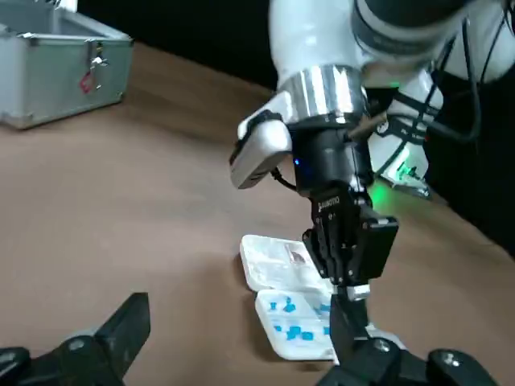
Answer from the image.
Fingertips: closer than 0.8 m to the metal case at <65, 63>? yes
